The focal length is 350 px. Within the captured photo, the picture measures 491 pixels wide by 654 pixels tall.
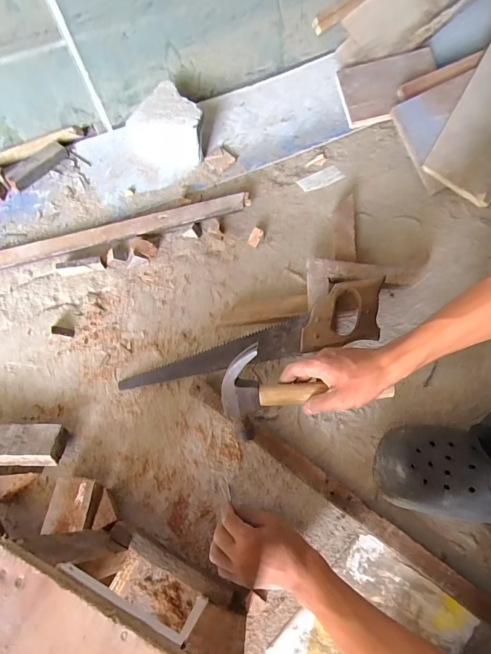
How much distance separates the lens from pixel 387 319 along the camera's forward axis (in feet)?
1.913

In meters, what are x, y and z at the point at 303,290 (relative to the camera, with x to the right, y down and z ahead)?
(0.103, -0.051, 0.616)

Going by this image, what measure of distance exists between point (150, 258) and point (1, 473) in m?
0.413

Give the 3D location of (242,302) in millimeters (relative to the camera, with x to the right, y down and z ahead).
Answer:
(-2, -29, 604)

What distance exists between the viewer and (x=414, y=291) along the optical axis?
0.600 m

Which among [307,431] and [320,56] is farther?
[320,56]

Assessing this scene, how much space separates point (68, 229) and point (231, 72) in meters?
0.486

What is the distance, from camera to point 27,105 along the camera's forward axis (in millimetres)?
783

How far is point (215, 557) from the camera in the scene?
38.0 centimetres

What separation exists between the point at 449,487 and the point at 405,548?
9.8 cm

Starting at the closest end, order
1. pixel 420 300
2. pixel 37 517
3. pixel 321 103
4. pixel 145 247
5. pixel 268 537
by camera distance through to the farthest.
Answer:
pixel 268 537 < pixel 37 517 < pixel 420 300 < pixel 145 247 < pixel 321 103

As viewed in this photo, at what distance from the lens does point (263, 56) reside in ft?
2.855

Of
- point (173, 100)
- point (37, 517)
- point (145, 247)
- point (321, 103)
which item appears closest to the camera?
point (37, 517)

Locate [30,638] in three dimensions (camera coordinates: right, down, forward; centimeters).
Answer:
(-15.9, 23.2, 22.7)

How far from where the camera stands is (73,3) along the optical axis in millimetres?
752

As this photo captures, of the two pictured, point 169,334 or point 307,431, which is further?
point 169,334

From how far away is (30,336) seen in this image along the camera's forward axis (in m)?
0.608

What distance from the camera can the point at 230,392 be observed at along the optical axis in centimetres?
42.6

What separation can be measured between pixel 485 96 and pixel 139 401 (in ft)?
2.713

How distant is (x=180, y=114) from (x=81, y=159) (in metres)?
0.222

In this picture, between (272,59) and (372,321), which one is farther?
(272,59)

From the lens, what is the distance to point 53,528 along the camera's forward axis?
0.422m

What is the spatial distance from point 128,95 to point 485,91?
68.1 cm
